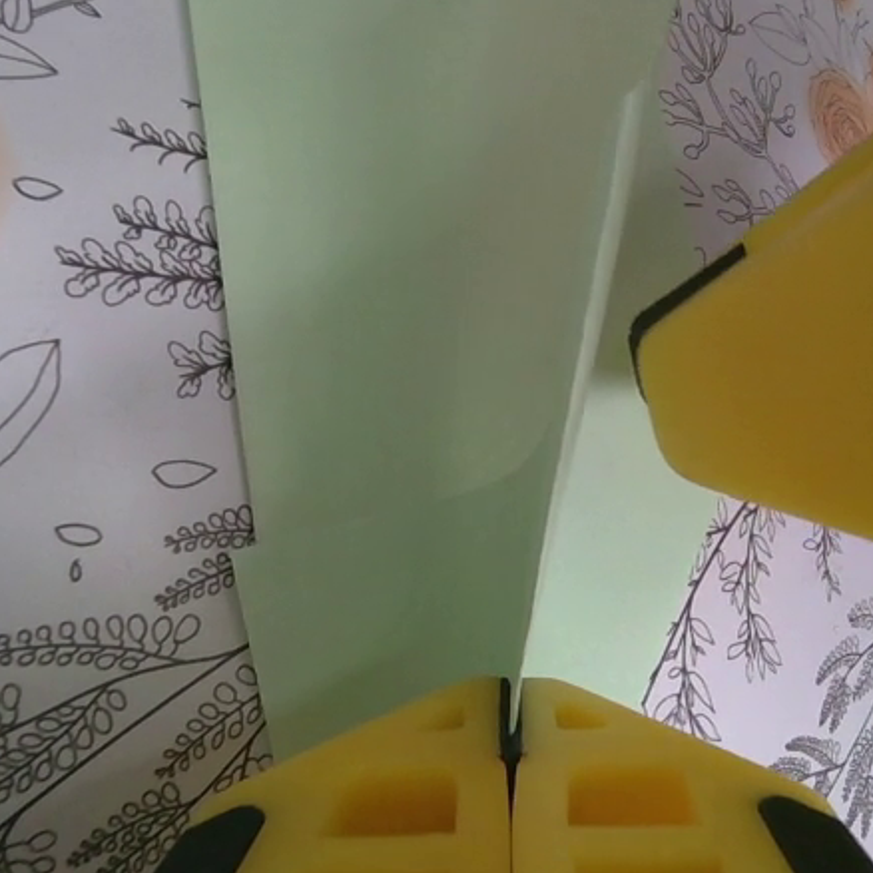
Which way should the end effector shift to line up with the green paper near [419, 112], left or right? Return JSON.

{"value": "left"}

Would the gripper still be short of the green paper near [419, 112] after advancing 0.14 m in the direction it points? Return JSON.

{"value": false}

